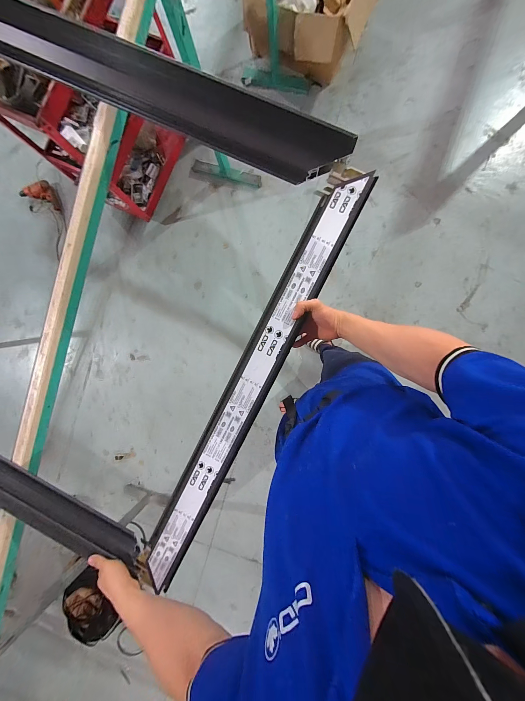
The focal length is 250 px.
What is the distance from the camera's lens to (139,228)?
4.771 feet

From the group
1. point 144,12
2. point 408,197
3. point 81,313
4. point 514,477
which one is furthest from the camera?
point 81,313

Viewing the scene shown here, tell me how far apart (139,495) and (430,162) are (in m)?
2.57

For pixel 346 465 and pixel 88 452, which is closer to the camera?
pixel 346 465

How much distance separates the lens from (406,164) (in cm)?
143.1

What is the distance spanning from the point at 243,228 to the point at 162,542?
1.43 meters

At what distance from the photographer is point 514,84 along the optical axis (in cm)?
138.4

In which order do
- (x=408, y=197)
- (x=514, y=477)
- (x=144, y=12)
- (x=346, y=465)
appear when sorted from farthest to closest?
(x=408, y=197) → (x=144, y=12) → (x=346, y=465) → (x=514, y=477)

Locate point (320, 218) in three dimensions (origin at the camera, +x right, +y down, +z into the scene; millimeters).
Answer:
(122, -278, 534)

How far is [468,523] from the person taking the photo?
0.590 ft

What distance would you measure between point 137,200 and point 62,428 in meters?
1.42

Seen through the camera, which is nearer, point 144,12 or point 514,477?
point 514,477

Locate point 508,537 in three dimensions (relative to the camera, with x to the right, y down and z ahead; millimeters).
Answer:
(158, 119, 162)

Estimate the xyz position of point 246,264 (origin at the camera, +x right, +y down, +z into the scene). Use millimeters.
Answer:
(-90, -494, 1451)

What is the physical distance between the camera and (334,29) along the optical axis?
1.14 m

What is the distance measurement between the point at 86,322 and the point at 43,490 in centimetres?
114.0

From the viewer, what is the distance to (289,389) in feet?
4.71

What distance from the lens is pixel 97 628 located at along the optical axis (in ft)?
4.86

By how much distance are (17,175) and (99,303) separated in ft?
2.81

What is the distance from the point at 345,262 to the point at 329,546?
4.791 ft

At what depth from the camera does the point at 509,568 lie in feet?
0.50

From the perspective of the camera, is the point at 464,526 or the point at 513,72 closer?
the point at 464,526

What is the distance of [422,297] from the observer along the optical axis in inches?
54.89
